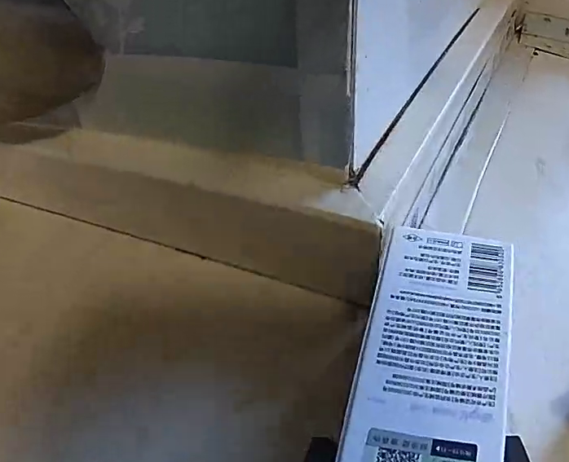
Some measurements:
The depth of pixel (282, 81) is 0.13 m.
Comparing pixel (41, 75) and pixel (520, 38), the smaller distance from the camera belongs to pixel (41, 75).
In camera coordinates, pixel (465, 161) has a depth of 0.22 m.
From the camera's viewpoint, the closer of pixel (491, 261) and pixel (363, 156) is pixel (491, 261).
